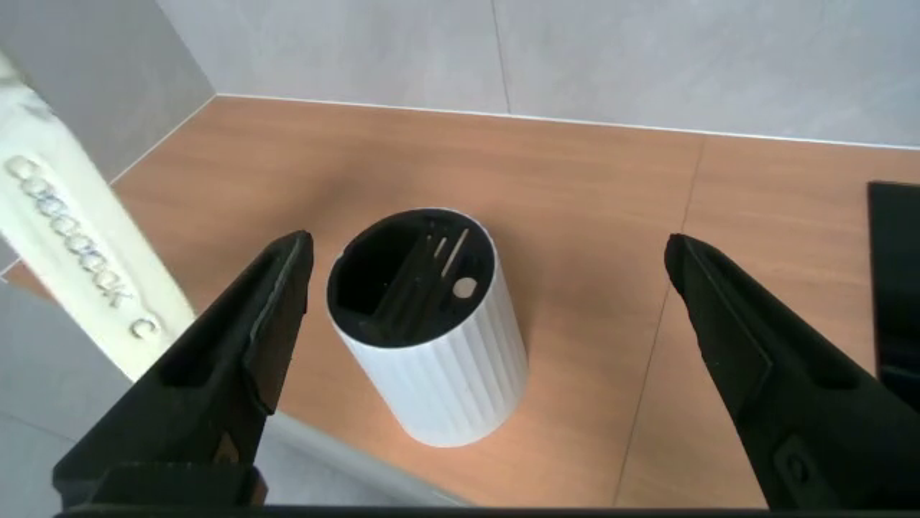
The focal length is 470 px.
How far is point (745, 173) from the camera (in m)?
0.640
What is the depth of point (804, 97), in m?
0.584
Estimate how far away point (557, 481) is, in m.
0.450
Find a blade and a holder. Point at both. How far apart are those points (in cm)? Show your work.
Blade: at (79, 246), depth: about 22.0 cm
Holder: at (437, 359), depth: about 36.7 cm
Offset across the image: about 18.3 cm
Depth offset = 36.7 - 22.0 = 14.7 cm
Total distance = sqrt(offset across the image^2 + depth offset^2) = sqrt(18.3^2 + 14.7^2) = 23.5 cm
